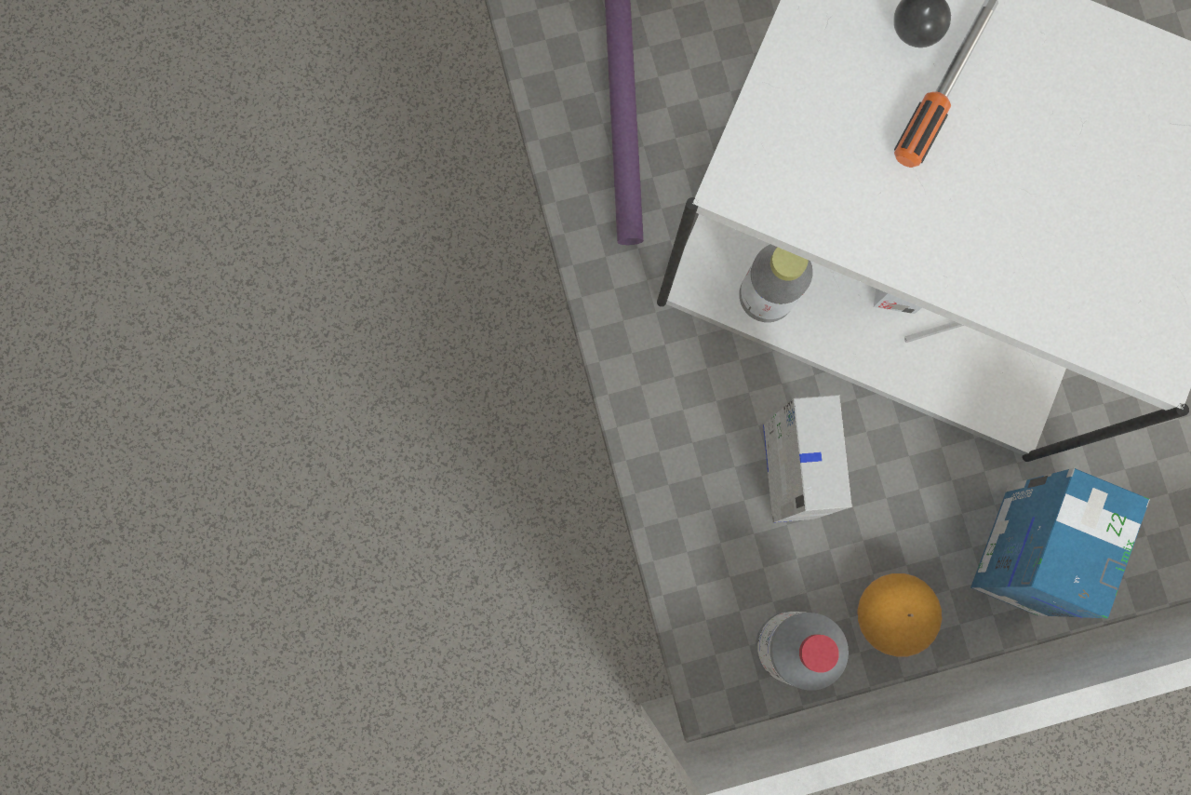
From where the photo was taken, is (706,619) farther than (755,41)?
No

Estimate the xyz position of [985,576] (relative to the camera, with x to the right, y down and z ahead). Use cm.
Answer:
(34.9, 16.0, 119.3)

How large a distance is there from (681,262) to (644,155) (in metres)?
0.12

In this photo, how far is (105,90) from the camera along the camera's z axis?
2.03m

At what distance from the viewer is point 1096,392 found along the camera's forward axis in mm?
1255

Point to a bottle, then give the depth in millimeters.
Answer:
(774, 284), 1137 millimeters

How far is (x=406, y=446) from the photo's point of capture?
1955 mm

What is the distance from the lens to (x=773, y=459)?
119.7cm

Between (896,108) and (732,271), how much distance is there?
317mm

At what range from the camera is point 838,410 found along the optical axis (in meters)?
1.07

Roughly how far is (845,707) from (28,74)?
1545mm

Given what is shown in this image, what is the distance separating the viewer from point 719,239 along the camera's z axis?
1253 millimetres

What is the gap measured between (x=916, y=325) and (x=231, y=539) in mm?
1109

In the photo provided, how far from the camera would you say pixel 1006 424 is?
123.2cm

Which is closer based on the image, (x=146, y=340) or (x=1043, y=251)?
(x=1043, y=251)

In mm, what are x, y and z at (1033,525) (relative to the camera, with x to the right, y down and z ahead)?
(368, 108, 1121)

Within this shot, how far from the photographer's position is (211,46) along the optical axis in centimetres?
204.0

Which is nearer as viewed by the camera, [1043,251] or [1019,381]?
[1043,251]
